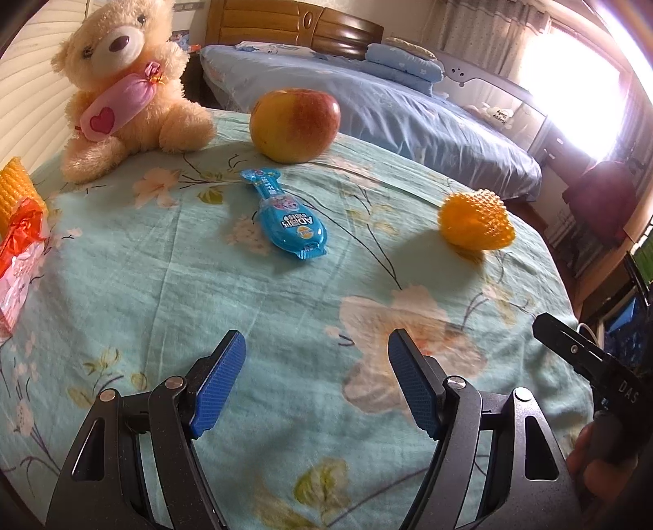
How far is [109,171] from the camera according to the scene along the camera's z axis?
0.626 ft

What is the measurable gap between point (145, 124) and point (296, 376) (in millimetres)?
275

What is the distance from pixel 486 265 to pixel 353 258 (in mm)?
150

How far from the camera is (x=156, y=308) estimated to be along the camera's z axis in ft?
0.401

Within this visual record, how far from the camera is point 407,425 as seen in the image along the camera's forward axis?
110mm

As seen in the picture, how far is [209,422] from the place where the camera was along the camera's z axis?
0.070 meters

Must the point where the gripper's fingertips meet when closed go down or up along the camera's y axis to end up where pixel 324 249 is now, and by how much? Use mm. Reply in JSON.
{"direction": "up", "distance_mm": 48}

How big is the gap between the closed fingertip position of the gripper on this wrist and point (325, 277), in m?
0.044

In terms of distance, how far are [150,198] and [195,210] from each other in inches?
1.96

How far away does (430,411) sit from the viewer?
0.219ft

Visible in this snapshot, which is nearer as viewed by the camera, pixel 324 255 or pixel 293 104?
pixel 324 255

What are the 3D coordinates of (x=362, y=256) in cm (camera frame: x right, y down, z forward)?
(3.5, -0.9, 18.3)

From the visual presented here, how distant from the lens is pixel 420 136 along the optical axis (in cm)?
43.0

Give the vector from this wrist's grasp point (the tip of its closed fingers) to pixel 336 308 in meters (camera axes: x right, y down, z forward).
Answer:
(0.013, -0.011, 0.020)

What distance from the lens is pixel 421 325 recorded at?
0.154 metres

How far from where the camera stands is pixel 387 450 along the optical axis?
0.100 metres

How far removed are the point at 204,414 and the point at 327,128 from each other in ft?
0.791

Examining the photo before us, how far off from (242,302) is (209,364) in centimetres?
5.6

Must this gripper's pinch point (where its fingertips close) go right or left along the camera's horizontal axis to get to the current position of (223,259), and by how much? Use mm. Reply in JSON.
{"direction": "left", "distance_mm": 58}

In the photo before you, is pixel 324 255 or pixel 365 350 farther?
pixel 324 255

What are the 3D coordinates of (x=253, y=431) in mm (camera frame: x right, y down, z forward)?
(-28, 76, 97)

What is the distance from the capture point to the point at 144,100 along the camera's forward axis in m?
0.156

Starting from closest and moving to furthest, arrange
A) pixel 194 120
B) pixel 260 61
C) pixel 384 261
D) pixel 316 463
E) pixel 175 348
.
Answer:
1. pixel 316 463
2. pixel 175 348
3. pixel 384 261
4. pixel 194 120
5. pixel 260 61

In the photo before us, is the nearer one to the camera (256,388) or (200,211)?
(256,388)

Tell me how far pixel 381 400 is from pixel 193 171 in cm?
24.3

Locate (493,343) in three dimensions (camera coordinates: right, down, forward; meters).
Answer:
(0.139, 0.059, 0.153)

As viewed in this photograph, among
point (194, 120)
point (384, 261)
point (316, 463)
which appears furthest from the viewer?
point (194, 120)
